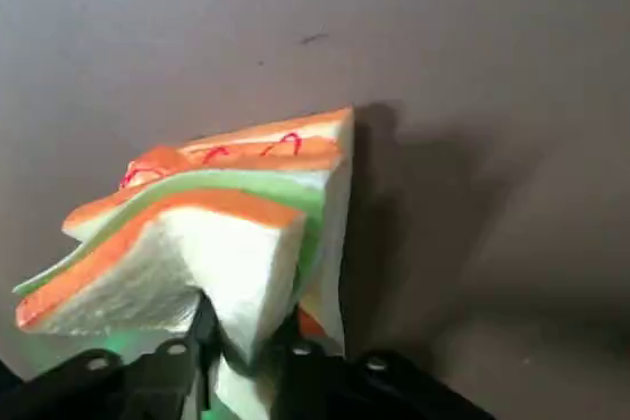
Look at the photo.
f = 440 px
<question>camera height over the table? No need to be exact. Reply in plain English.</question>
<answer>The lens's height over the table is 11 centimetres.</answer>
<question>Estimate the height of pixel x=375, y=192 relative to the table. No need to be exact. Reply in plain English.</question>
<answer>Measured up from the table, pixel x=375, y=192 is at 0 centimetres.</answer>
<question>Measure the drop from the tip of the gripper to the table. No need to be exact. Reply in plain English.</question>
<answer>To bring its tips level with the table, the hand must descend 3 centimetres.</answer>
